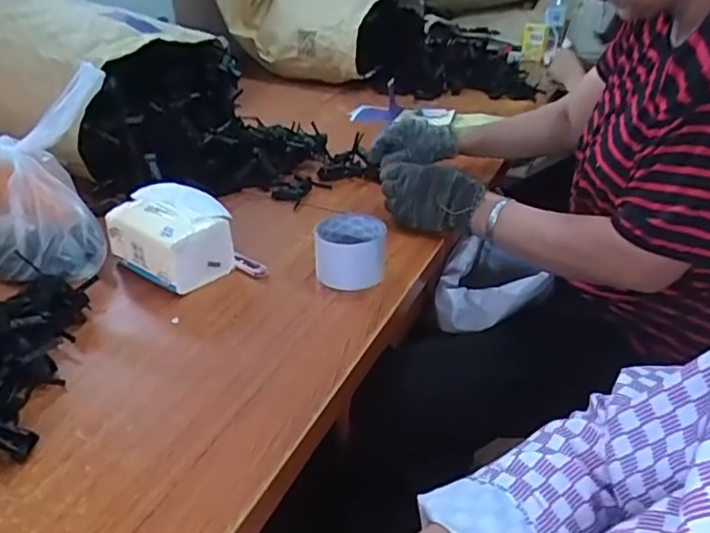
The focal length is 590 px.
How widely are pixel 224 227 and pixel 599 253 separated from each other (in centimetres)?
43.3

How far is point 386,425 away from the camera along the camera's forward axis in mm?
796

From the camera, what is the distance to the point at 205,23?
1.631 metres

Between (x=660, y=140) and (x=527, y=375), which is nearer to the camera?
(x=660, y=140)

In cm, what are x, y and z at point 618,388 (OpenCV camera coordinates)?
(15.7, 7.3, 35.2)

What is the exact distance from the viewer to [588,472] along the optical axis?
1.098ft

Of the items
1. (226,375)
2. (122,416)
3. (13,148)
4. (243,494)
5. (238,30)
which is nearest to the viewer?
(243,494)

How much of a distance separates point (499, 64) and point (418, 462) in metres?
1.100

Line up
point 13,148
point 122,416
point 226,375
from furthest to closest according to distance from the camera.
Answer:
point 13,148 > point 226,375 > point 122,416

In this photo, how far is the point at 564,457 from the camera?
340mm

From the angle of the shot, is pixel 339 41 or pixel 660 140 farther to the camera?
pixel 339 41

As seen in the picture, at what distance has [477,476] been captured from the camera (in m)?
0.346

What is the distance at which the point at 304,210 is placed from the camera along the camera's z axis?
0.879 metres

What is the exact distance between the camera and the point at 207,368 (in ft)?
1.937

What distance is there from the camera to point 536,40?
1689 mm

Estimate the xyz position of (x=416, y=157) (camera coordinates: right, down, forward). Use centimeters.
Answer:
(9.9, -17.5, 94.9)

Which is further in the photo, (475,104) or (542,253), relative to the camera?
(475,104)

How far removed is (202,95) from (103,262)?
465mm

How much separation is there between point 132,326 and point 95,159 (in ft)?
1.118

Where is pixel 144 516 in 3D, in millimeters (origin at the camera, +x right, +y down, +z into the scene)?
(-154, 183, 434)

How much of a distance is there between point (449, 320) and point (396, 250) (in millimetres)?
126

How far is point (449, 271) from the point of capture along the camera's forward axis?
0.851 metres

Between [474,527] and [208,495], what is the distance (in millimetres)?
231
